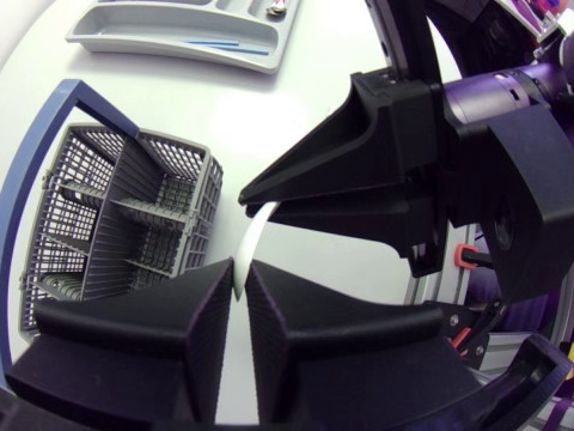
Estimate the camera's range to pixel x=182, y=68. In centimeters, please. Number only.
32.8

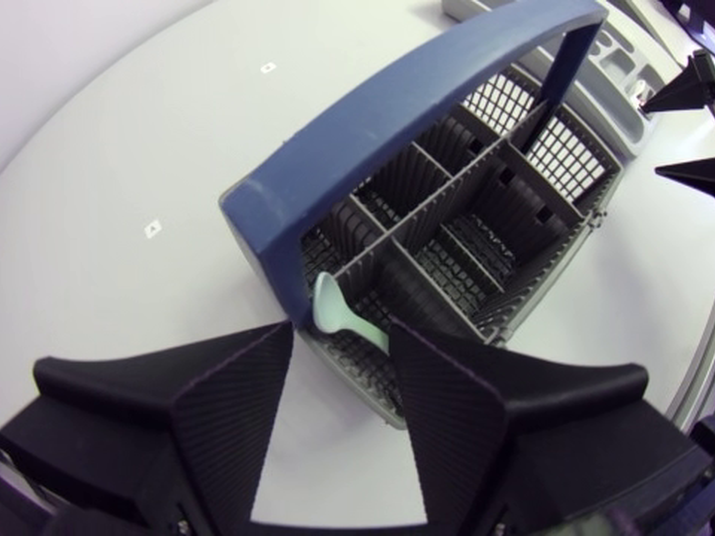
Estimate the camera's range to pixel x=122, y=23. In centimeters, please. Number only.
33.9

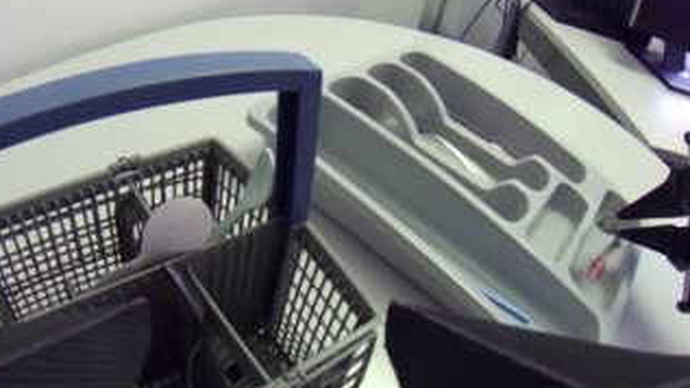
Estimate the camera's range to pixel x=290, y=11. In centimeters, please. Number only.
84.9

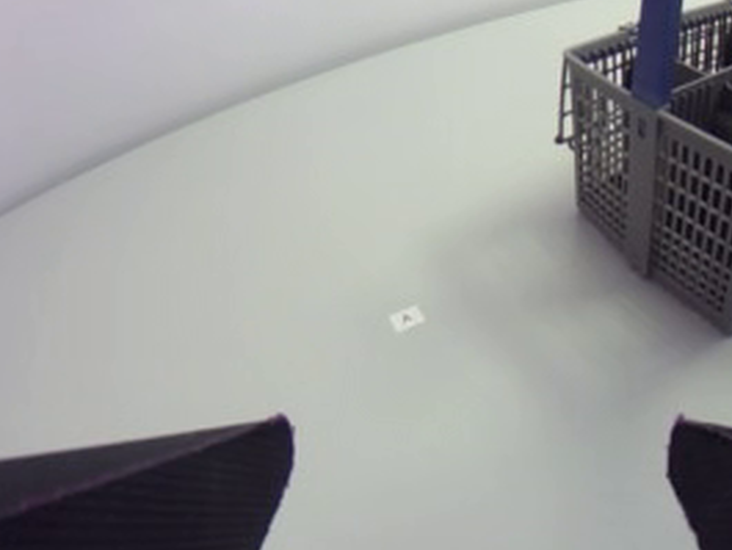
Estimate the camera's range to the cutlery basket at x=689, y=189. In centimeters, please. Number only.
27.3

